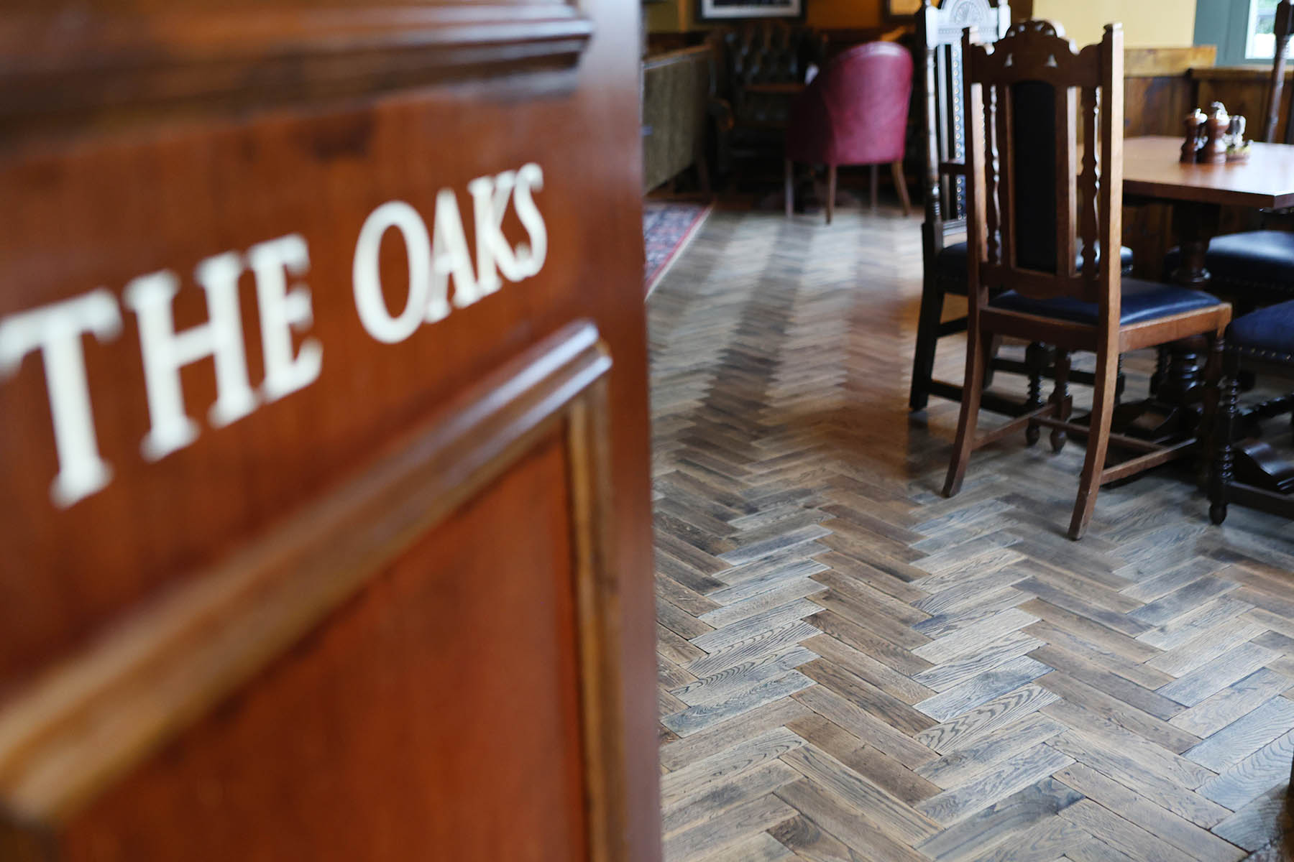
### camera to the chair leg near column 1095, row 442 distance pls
I'd say 12.0 ft.

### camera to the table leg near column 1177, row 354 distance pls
I'd say 13.4 ft.

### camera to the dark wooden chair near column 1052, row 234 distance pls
I'd say 11.9 ft.

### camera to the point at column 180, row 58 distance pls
I'd say 5.3 ft.

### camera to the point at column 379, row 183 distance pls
I'd say 5.7 ft.

